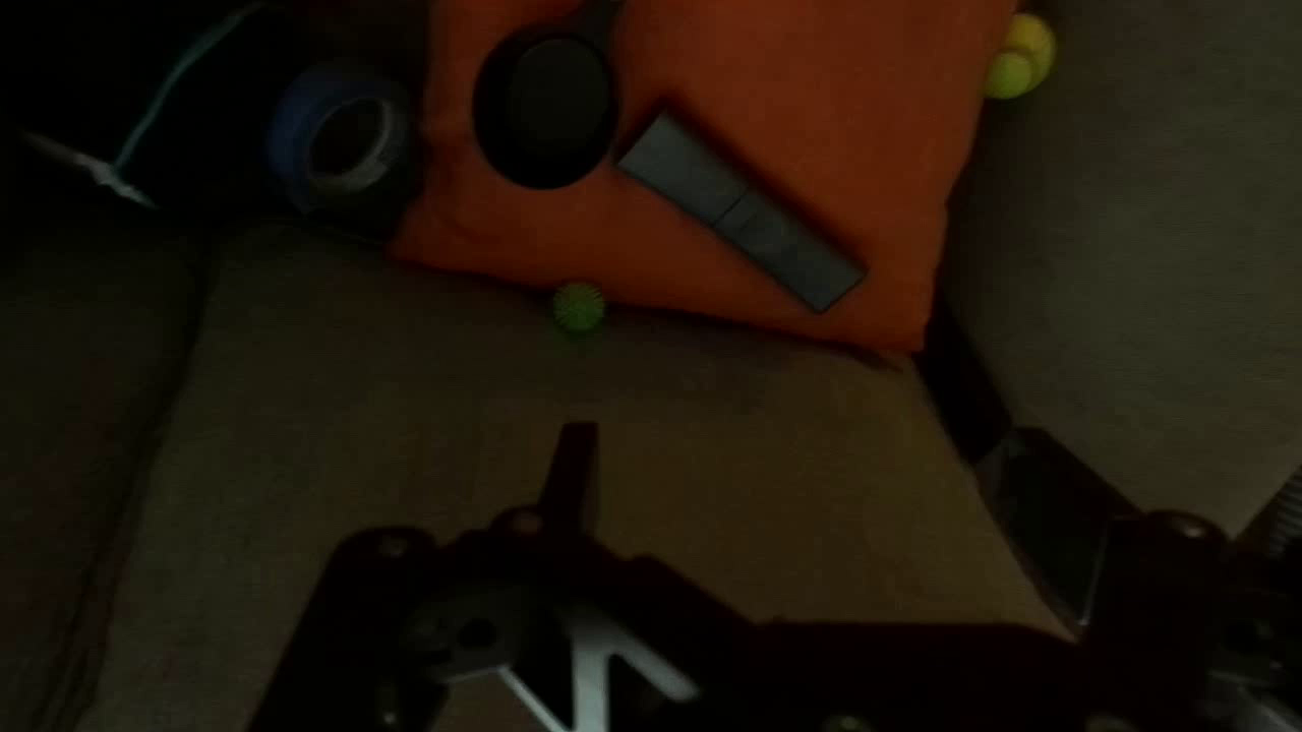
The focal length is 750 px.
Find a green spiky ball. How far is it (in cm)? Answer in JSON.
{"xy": [578, 306], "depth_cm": 54.5}
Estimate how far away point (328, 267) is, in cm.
53.0
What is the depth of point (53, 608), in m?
0.366
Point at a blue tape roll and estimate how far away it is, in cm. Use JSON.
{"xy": [341, 137], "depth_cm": 54.9}
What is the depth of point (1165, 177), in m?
0.523
